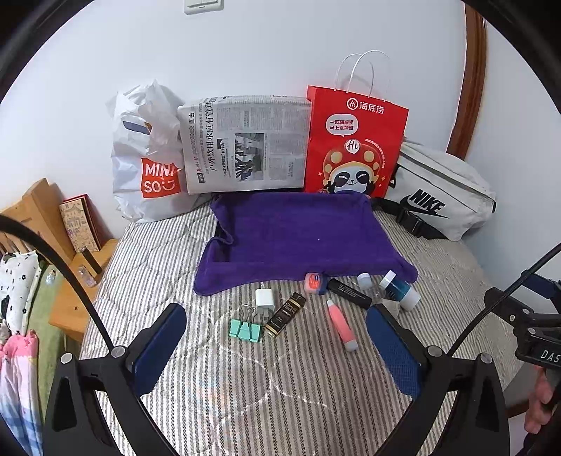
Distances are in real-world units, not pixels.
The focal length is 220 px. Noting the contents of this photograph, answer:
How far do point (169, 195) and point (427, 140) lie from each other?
75.5 cm

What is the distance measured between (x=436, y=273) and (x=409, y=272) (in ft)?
0.326

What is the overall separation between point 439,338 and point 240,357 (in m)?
0.328

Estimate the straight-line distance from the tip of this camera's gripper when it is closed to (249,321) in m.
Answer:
0.190

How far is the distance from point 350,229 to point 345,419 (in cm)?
36.6

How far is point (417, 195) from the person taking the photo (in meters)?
0.452

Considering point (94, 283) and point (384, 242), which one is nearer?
point (384, 242)

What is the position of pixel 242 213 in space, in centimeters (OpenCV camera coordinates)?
(-7.6, -6.4, 46.1)

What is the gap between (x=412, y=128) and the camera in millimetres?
483

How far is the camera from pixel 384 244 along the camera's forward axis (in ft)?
1.273

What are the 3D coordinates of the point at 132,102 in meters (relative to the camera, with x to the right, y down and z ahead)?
(-0.221, -0.215, 0.221)

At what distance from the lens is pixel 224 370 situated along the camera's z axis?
0.790ft

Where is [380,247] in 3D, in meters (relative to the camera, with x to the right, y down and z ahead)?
(0.206, 0.008, 0.396)

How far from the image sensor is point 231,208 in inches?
17.99

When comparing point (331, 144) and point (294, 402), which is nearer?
point (294, 402)

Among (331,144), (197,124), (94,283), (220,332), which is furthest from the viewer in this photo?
(94,283)

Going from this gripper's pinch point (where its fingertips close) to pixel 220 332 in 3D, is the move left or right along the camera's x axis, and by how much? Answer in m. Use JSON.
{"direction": "left", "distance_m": 0.082}

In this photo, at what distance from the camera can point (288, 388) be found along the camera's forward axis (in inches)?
8.99

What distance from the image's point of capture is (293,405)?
211 millimetres

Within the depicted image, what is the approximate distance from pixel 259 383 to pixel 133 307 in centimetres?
23.9

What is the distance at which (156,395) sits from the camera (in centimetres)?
19.9

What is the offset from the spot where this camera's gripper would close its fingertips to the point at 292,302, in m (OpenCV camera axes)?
(0.024, 0.054, 0.184)

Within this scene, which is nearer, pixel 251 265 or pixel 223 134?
pixel 251 265

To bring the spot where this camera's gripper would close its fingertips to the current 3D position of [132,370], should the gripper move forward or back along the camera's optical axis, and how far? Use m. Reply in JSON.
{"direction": "back", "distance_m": 0.076}

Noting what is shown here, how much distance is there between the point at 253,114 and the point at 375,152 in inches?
11.20

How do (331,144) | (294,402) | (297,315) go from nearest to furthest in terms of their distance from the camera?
(294,402)
(297,315)
(331,144)

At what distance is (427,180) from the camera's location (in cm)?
41.9
